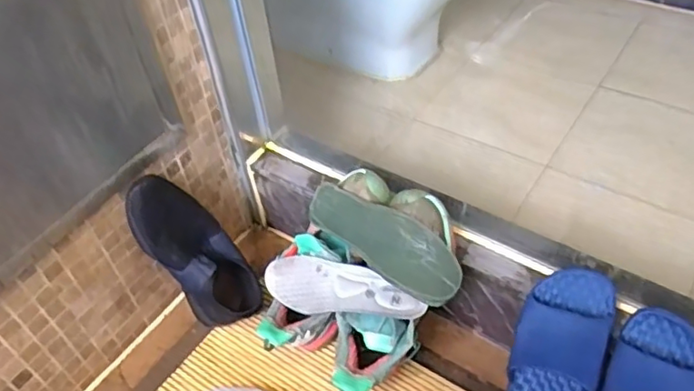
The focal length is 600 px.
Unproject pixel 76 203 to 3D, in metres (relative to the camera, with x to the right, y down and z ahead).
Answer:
(-0.346, 0.010, 0.774)

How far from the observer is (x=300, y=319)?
0.85 meters

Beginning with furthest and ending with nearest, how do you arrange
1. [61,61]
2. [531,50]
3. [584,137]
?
[531,50] > [584,137] > [61,61]

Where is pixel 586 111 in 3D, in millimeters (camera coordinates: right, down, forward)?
(518, -182, 1308)

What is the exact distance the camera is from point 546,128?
4.166ft

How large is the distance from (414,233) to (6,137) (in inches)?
19.37

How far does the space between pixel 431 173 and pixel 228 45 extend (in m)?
0.46

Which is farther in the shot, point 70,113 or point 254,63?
point 254,63

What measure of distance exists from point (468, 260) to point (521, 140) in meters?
0.49

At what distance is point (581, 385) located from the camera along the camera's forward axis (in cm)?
72.6

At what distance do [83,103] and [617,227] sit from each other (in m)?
0.87

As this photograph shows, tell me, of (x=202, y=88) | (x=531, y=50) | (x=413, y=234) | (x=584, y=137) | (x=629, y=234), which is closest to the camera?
(x=413, y=234)

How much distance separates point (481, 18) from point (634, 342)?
106.3 centimetres

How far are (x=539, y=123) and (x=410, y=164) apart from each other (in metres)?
0.32

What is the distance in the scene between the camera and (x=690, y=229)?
1048 mm

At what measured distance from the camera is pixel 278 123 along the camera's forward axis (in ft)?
3.49

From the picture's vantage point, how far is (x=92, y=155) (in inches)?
29.98

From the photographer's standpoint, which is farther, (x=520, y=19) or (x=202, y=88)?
(x=520, y=19)

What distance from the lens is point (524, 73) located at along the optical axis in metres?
1.41

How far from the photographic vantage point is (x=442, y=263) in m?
0.78

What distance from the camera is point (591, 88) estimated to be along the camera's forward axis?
1.36 m

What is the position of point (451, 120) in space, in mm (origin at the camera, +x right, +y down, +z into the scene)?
(225, -162, 1304)

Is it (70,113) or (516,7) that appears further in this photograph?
(516,7)
